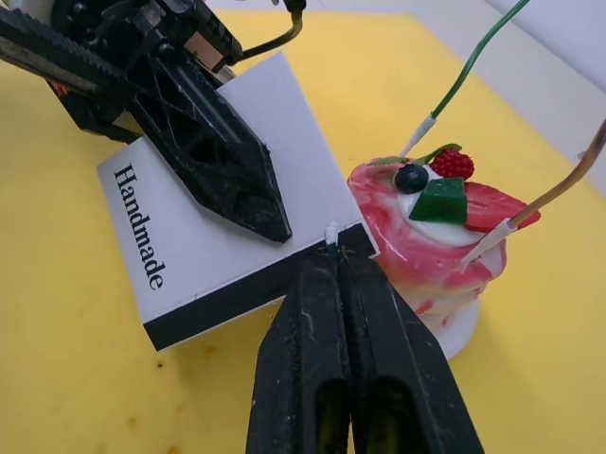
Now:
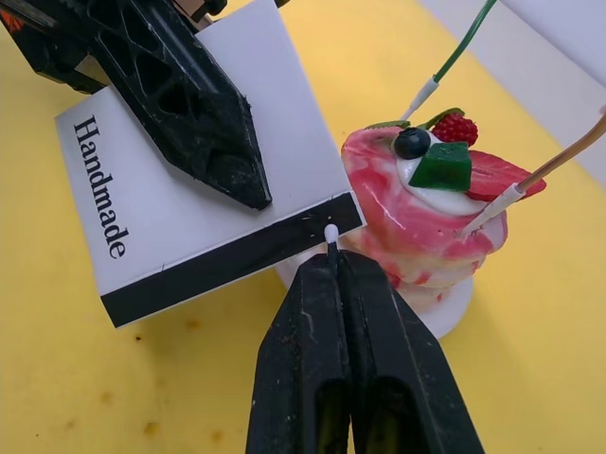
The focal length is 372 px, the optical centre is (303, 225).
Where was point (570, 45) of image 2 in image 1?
[576, 60]
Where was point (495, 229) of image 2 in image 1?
[494, 258]
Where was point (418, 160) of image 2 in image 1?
[418, 195]
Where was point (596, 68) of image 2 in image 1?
[603, 81]
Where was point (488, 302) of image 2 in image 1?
[494, 323]
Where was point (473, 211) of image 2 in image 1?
[471, 242]
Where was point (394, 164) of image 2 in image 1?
[395, 198]
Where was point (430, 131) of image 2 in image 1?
[428, 166]
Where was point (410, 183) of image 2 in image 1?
[410, 217]
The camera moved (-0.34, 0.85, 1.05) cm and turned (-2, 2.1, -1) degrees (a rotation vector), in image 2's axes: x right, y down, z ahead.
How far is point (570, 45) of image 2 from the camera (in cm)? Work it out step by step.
Match in image 1: (576, 60)
Lens distortion: too large to triangulate
Estimated depth ≈ 59.2 cm
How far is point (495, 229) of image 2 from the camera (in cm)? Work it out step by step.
Match in image 1: (494, 258)
Lens distortion: small
Without the rotation = (494, 258) rotated by (2, -2.1, 1) degrees = (476, 248)
Parallax in x = 476 − 495 = -19 px
Pixels from centre = 476 − 303 = 173 px
Depth = (focal length × move right − pixels from centre × move ahead) / parallax = (372 × (-0.34) − 173 × 1.05) / (-19) = (-126.48 − 181.65) / (-19) = -308.13 / (-19) = 16.2 cm
